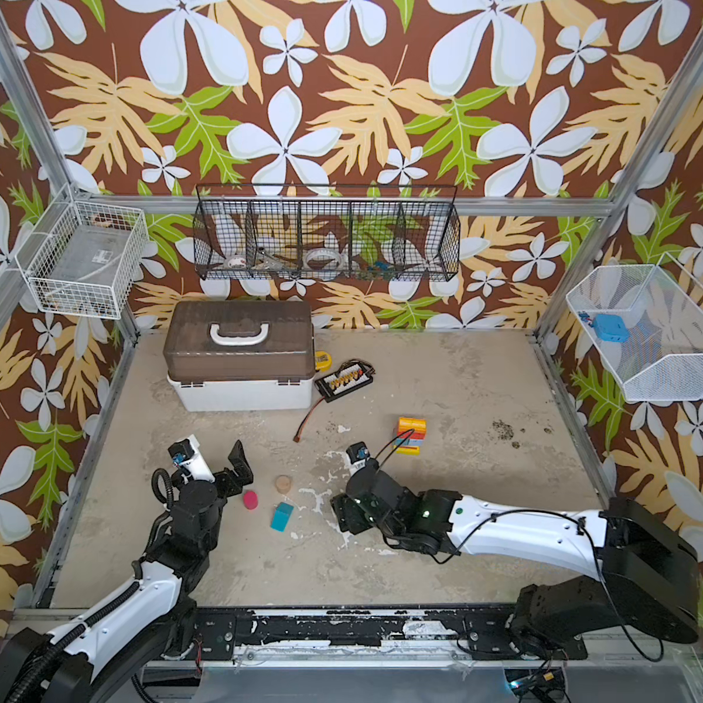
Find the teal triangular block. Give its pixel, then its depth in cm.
(280, 515), 88.6 cm
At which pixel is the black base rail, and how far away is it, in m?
(429, 633), 0.765 m
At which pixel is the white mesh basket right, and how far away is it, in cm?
(658, 338), 83.5 cm
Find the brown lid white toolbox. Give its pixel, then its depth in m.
(243, 355), 0.891 m
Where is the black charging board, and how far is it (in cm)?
(353, 374), 111.0 cm
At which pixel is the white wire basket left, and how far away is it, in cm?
(83, 260), 86.9 cm
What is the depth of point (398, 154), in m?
0.875
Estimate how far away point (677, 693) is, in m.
0.720
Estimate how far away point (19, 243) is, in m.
0.796
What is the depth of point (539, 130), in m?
0.848
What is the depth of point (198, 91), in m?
0.791
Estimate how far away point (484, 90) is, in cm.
78.7
